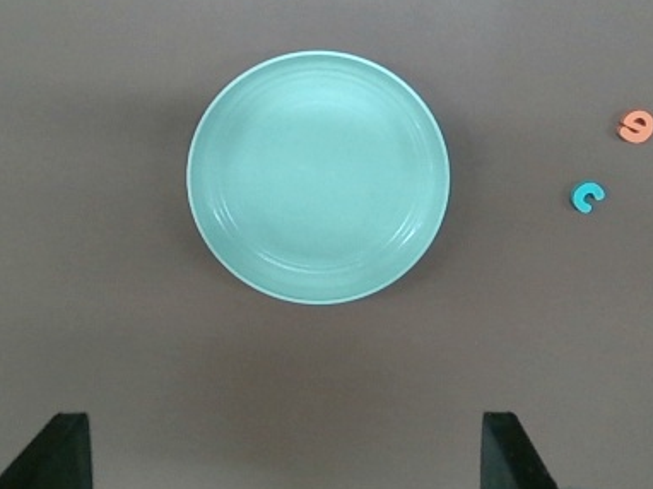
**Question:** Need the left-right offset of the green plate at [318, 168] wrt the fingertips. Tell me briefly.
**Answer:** That's 1mm to the right.

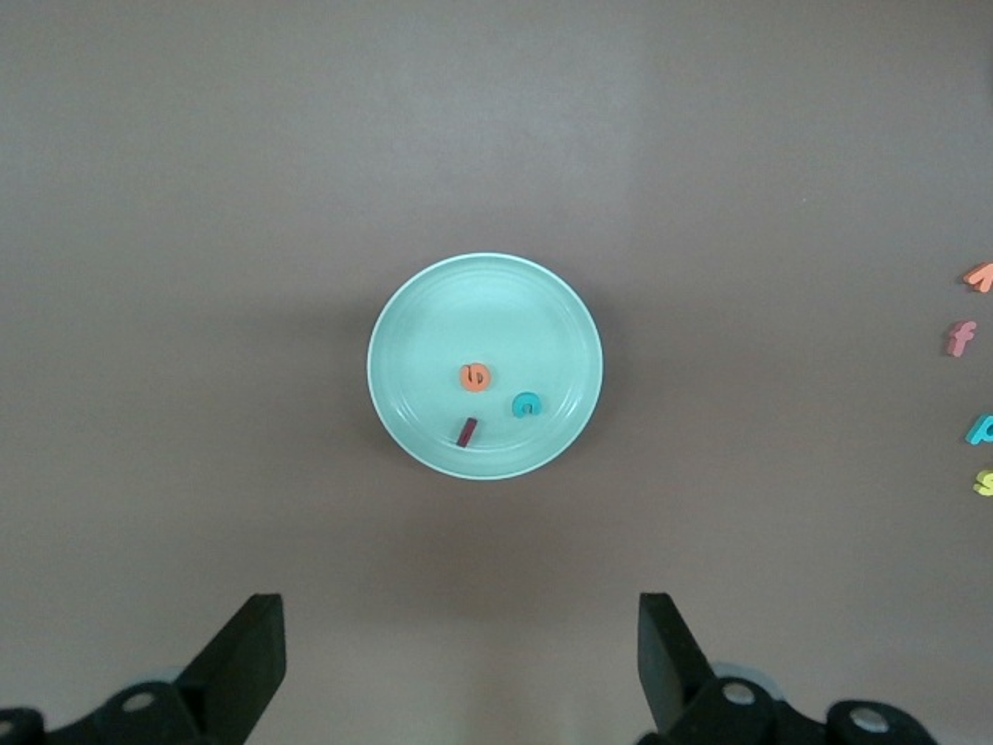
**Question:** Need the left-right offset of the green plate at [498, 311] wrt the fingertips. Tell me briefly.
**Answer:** That's 8mm to the right.

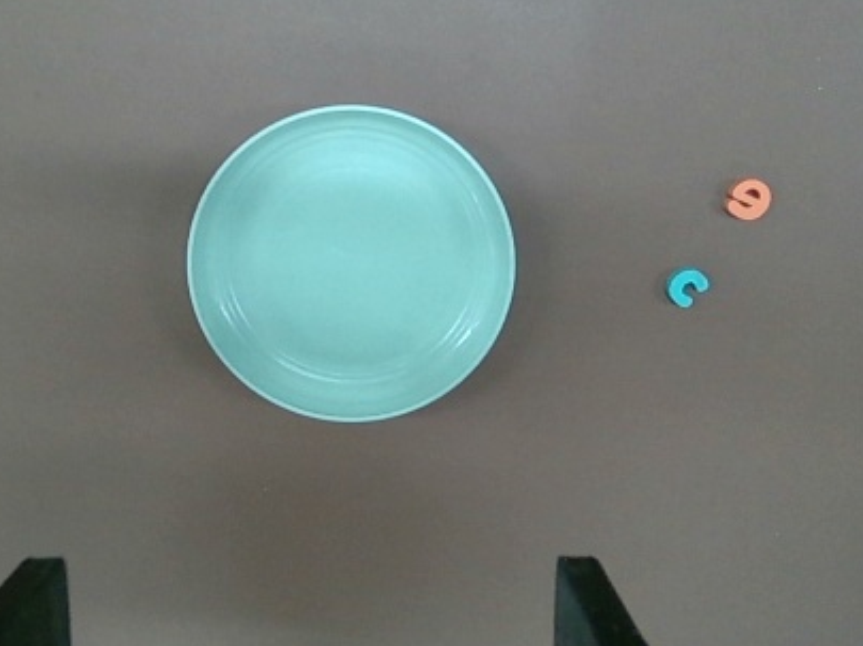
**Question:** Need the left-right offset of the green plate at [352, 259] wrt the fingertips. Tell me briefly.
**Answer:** That's 1mm to the right.

